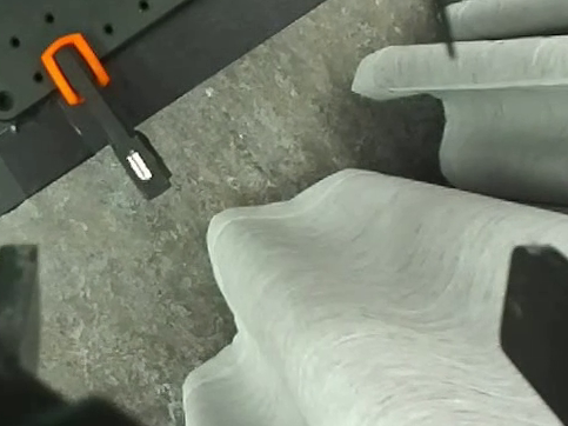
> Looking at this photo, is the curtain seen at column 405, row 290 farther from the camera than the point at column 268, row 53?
no
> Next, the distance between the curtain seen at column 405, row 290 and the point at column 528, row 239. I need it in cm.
20 cm
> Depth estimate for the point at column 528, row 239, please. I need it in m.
0.77 m
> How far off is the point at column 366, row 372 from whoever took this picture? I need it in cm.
67 cm
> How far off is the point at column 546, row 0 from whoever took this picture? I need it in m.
1.15 m
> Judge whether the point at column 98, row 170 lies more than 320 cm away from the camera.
no
